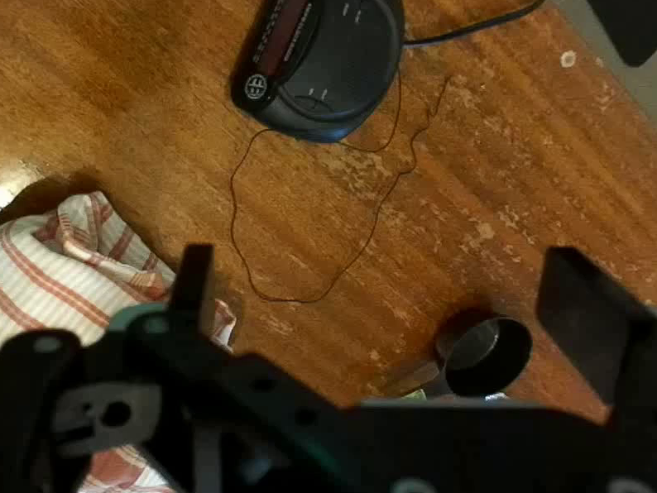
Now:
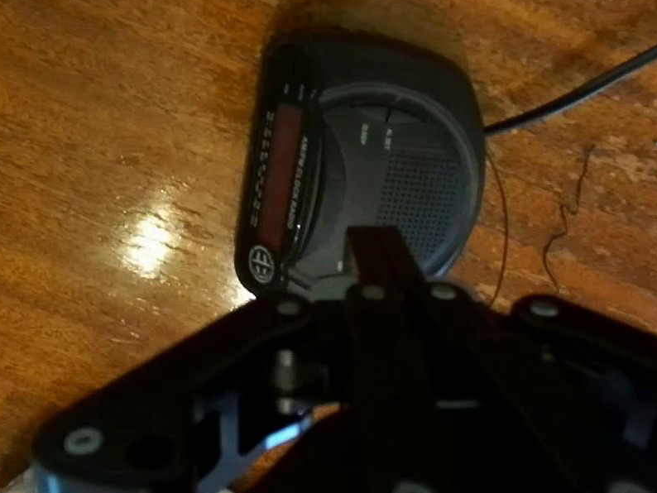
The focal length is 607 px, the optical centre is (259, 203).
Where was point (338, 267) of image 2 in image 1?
[309, 92]
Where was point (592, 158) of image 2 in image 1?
[448, 85]
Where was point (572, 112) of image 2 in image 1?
[442, 52]
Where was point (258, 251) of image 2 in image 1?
[255, 78]
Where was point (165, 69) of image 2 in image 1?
out of view
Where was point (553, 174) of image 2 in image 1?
[426, 90]
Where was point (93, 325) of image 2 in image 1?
[111, 116]
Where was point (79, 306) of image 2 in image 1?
[106, 98]
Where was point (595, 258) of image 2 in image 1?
[437, 152]
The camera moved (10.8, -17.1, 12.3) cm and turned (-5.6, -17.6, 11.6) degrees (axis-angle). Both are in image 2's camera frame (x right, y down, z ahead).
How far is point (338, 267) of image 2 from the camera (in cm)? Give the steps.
Same point in image 1: (309, 92)
Lens distortion: small
Corrected for the turn = (309, 92) rotated by (5.6, 17.6, -11.6) degrees = (478, -10)
Shift in y = -10 - 267 = -277 px
Pixels from centre = -10 - 203 = -213 px
Depth = (focal length · move down - pixels from centre · move ahead) / shift = (607 · (-17.1) - (-213) · 12.3) / (-277) = (-10379.7 - (-2619.9)) / (-277) = -7759.8 / (-277) = 28.0 cm
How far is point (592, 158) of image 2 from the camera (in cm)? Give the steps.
Same point in image 1: (448, 85)
Lens distortion: small
Corrected for the turn = (448, 85) rotated by (5.6, 17.6, -11.6) degrees = (649, -66)
Shift in y = -66 - 158 = -224 px
Pixels from centre = -66 - 203 = -269 px
Depth = (focal length · move down - pixels from centre · move ahead) / shift = (607 · (-17.1) - (-269) · 12.3) / (-224) = (-10379.7 - (-3308.7)) / (-224) = -7071 / (-224) = 31.6 cm
